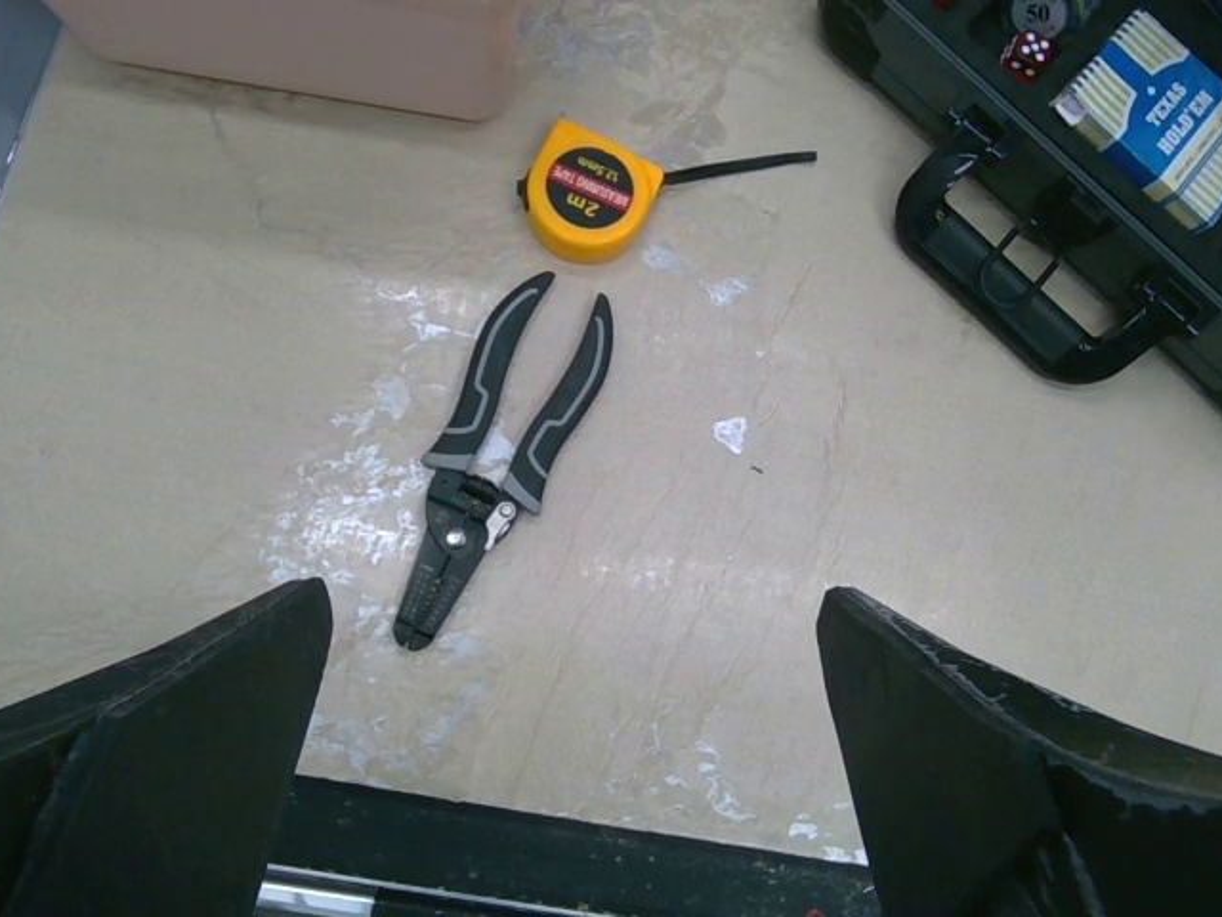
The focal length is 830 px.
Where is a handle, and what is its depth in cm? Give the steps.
Position in the image: (560, 415)
Edges: (518, 502), (611, 311)
Apparent size = sqrt((611 - 518)^2 + (502 - 311)^2) = 212 px
Actual size: about 9.7 cm
Distance from the camera = focal length * actual size / apparent size = 830 * 9.7 / 212 = 38.0 cm
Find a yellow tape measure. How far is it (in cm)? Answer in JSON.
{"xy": [589, 186], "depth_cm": 37.5}
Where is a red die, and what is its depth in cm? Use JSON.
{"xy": [1028, 52], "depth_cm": 38.9}
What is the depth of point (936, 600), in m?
0.388
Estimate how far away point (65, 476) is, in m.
0.344
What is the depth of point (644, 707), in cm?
36.1
